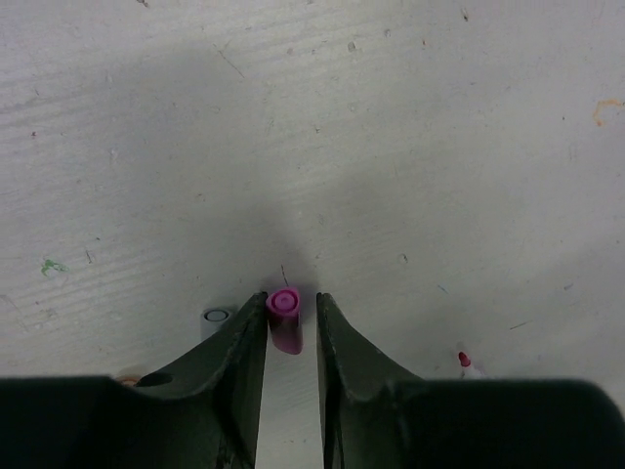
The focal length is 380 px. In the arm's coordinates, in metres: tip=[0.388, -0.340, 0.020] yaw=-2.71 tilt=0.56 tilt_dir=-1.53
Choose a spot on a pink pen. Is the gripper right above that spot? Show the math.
Pink pen: at (283, 303)
Going straight down, the gripper lands at: (297, 300)
Offset right in the picture: about -0.006 m
Offset up in the picture: about -0.001 m
Picture right, in the arm's axes = (cos(yaw), sin(yaw)) = (cos(-2.71), sin(-2.71)) = (-0.908, -0.418)
Picture up, in the arm's axes = (-sin(yaw), cos(yaw)) = (0.418, -0.908)
Move = offset right * picture right + offset up * picture up = -0.006 * (-0.908, -0.418) + (-0.001) * (0.418, -0.908) = (0.005, 0.003) m
Target = tip + move = (0.388, -0.340) + (0.005, 0.003) = (0.393, -0.337) m
Length of the move = sqrt(0.005^2 + 0.003^2) = 0.006 m
Lined up (within 0.02 m)? 0.006 < 0.02, so yes
